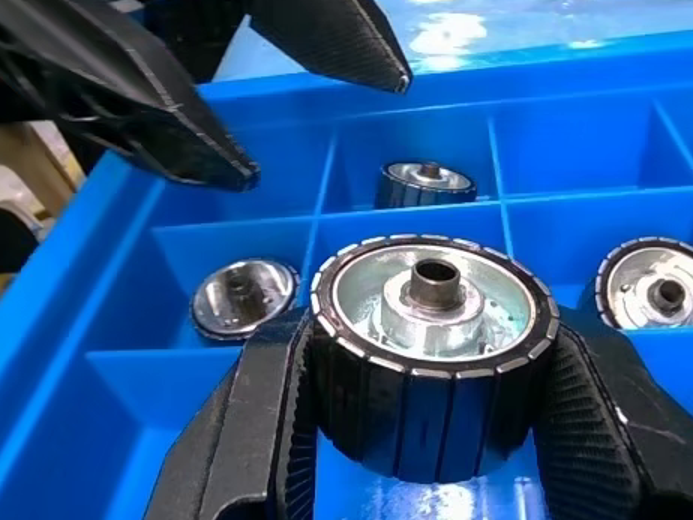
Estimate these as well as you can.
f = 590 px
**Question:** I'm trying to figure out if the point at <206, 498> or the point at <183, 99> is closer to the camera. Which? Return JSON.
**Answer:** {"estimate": "point at <206, 498>"}

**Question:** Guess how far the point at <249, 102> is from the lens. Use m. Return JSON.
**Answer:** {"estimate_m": 0.206}

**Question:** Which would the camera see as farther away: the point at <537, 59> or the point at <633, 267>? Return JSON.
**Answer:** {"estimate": "point at <537, 59>"}

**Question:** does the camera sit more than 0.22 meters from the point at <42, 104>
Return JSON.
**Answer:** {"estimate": false}

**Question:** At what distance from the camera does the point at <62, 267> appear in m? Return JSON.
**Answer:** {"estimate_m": 0.161}

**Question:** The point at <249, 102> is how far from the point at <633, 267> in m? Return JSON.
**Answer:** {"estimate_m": 0.135}

